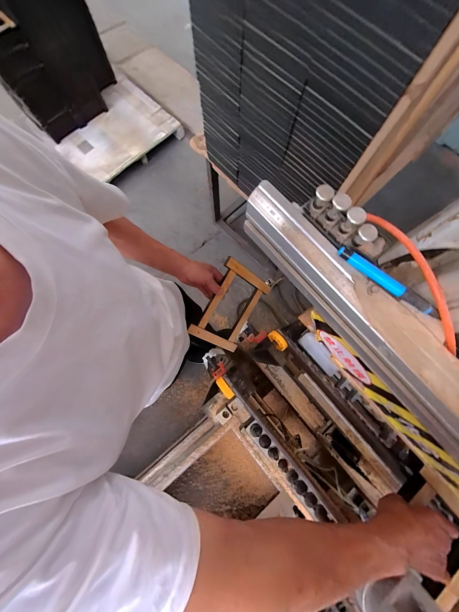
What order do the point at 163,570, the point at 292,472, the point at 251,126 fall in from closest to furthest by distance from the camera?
the point at 163,570 → the point at 292,472 → the point at 251,126

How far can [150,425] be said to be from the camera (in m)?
1.39

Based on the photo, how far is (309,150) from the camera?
0.58 meters

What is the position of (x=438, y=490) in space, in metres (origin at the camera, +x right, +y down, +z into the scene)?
(0.367, 0.324, 0.385)

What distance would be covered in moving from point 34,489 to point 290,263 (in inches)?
12.76

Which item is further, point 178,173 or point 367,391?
point 178,173

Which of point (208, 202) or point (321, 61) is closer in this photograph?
point (321, 61)

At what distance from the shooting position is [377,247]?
257 millimetres

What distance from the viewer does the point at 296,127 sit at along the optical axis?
0.56 meters

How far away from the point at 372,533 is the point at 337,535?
0.05 meters

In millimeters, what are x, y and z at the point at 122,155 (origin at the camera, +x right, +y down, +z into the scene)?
(-932, -1313, 1911)

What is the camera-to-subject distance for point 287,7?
41.6 centimetres

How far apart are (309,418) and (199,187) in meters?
1.82

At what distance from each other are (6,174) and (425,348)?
16.99 inches

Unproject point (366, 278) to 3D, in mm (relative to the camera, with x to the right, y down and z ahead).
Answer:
(153, -31, 244)

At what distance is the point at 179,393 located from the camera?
56.39 inches

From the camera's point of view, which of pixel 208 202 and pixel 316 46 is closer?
pixel 316 46

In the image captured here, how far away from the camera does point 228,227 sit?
5.216 ft

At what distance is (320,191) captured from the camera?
242mm

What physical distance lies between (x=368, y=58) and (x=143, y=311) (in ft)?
1.82

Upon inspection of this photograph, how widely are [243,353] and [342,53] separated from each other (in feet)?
3.85

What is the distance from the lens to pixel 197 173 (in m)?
1.84

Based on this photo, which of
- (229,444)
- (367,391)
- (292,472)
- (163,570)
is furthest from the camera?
(229,444)
